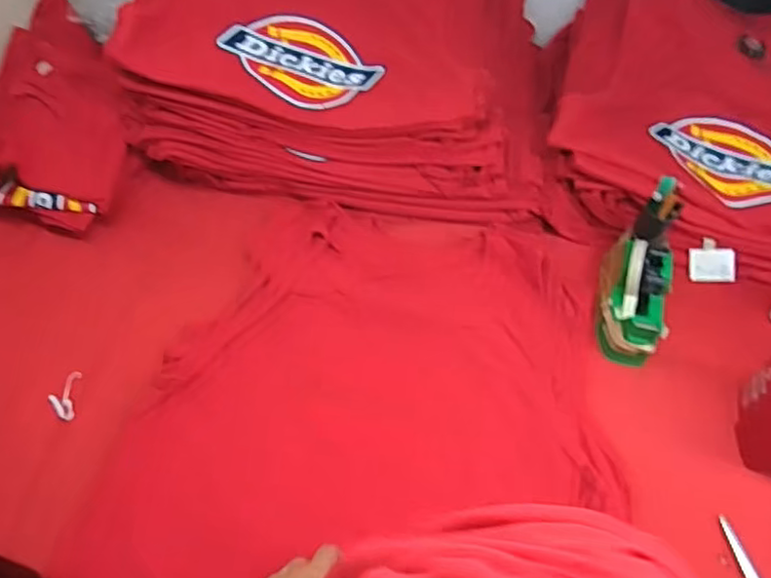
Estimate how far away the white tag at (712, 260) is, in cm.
83.1
